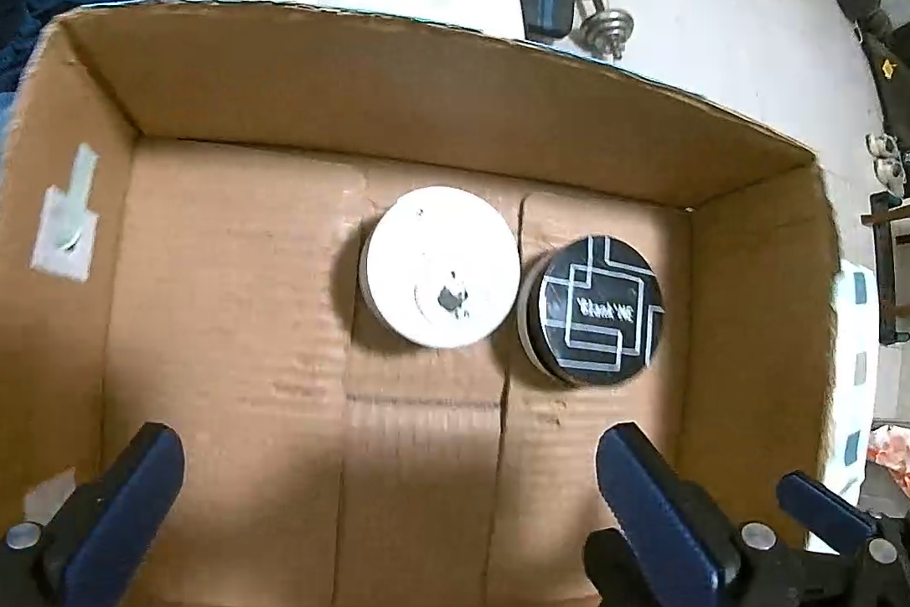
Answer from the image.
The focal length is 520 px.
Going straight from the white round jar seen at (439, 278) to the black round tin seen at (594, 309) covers 8 centimeters.
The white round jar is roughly 7 centimeters across.
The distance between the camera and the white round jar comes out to 23 centimeters.
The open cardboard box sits 19 centimeters from the camera.
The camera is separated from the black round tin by 24 centimeters.
